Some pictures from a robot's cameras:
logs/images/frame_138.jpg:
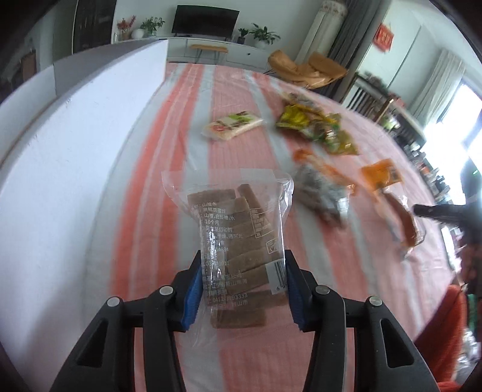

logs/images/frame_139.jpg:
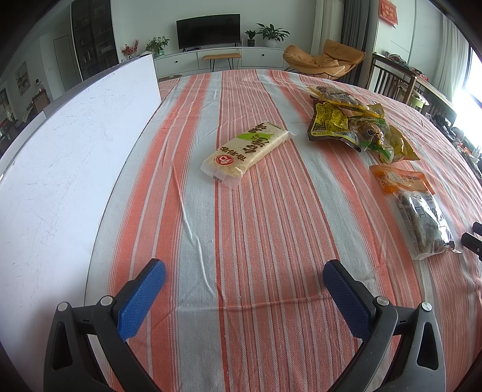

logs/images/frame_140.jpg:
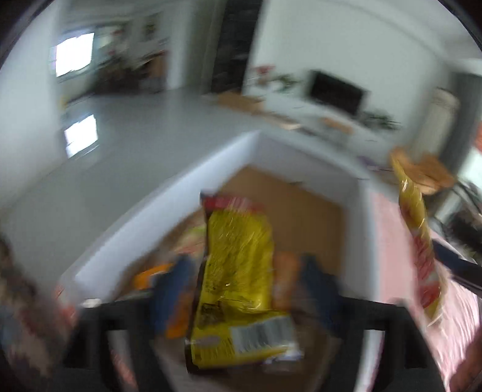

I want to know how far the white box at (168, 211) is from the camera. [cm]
26.4
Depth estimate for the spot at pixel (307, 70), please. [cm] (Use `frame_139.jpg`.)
134.3
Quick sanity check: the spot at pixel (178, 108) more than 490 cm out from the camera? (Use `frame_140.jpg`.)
No
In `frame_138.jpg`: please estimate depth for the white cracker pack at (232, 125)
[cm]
23.9
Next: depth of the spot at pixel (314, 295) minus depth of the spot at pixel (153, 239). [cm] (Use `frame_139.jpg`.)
-2.3
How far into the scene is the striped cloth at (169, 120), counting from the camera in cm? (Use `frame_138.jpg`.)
23.6
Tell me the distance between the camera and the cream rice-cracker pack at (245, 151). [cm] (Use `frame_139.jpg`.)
16.2
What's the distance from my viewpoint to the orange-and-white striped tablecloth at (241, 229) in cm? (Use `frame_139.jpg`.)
13.3
